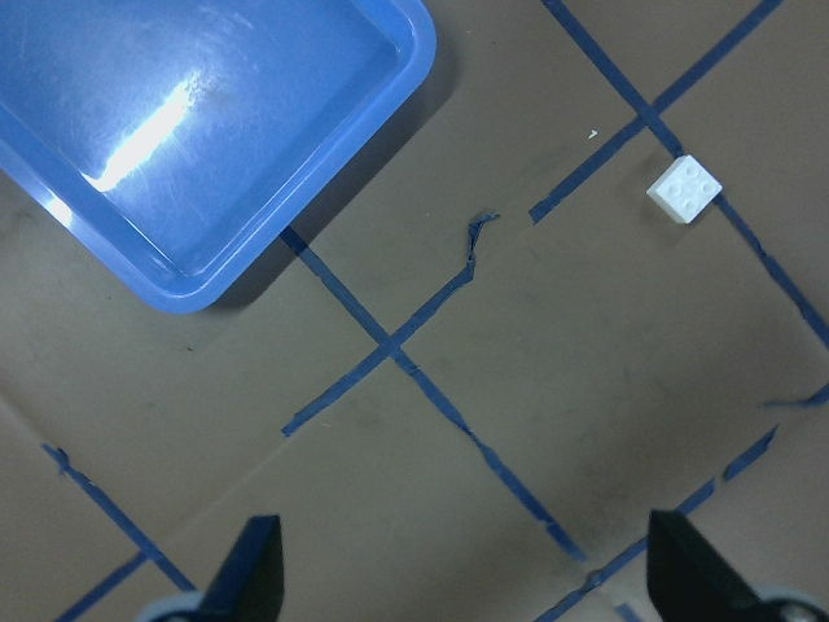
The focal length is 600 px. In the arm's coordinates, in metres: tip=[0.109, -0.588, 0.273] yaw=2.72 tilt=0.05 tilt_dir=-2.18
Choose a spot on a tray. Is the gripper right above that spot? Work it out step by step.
Tray: at (174, 128)
Spot straight below the gripper: (431, 367)
Gap right in the image ≈ -0.174 m
Gap up in the image ≈ 0.171 m
Image right, in the arm's axes = (cos(yaw), sin(yaw)) = (cos(2.72), sin(2.72)) = (-0.912, 0.409)
Image up, in the arm's axes = (-sin(yaw), cos(yaw)) = (-0.409, -0.912)
Move = gap right × image right + gap up × image up = -0.174 × (-0.912, 0.409) + 0.171 × (-0.409, -0.912) = (0.089, -0.227) m
Goal = tip + move = (0.109, -0.588) + (0.089, -0.227) = (0.198, -0.815) m
Distance to move = √(0.089² + (-0.227)²) = 0.244 m
Lined up (within 0.02 m)? 0.244 ≥ 0.02, so no
